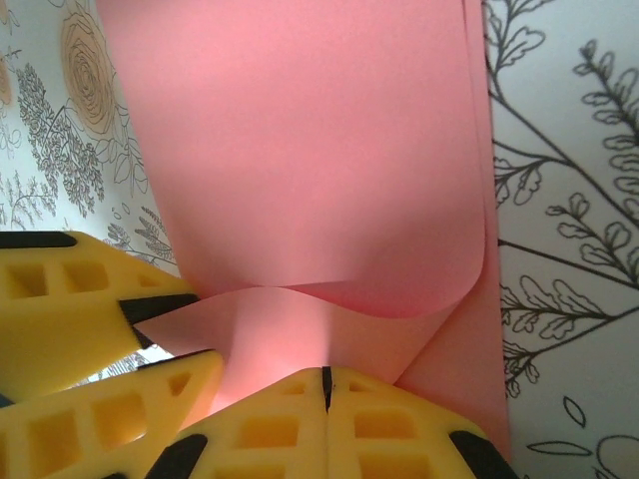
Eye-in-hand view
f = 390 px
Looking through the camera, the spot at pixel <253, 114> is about 3.4 in away.
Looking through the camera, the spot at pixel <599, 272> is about 2.1 in away.
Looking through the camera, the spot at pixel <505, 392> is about 2.6 in away.
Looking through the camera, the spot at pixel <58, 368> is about 4.2 in away.
